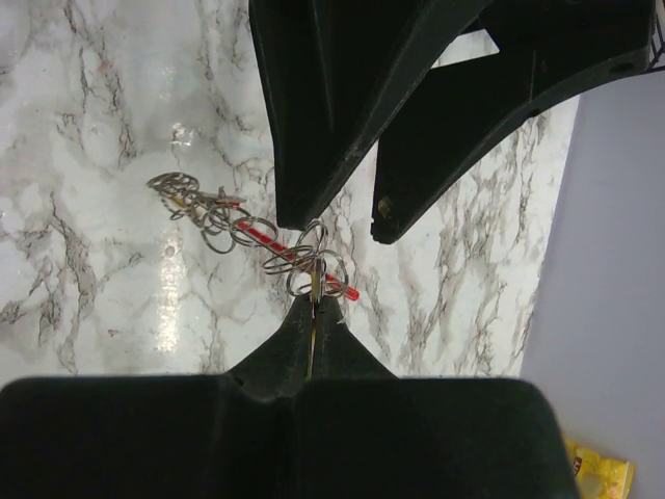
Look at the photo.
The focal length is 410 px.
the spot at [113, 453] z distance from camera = 31 millimeters
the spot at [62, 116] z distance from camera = 311 millimeters
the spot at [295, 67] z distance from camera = 132 millimeters
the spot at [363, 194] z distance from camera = 456 millimeters
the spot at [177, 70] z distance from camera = 342 millimeters
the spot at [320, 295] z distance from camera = 142 millimeters
